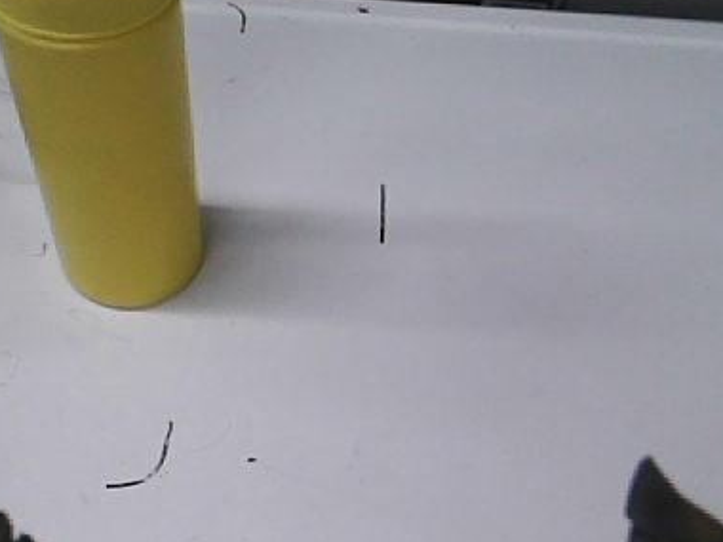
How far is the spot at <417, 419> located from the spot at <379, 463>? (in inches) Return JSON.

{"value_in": 1.0}

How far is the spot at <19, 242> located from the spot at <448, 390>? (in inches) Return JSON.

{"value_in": 8.0}

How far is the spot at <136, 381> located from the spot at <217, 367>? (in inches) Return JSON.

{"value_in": 1.3}

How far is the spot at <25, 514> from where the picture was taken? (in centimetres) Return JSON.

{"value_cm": 34.0}

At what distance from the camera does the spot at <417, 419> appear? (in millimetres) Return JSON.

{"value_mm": 380}

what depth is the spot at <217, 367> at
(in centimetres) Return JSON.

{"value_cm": 38.7}

